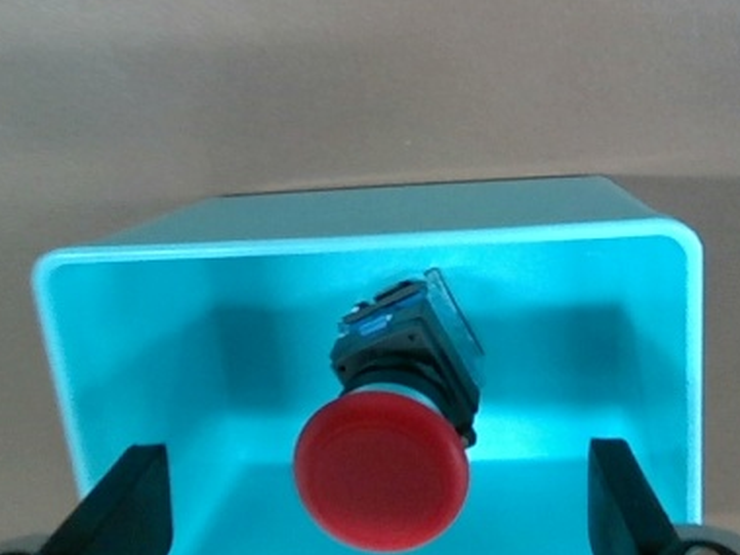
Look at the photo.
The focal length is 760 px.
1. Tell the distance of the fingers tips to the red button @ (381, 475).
I estimate 7 mm.
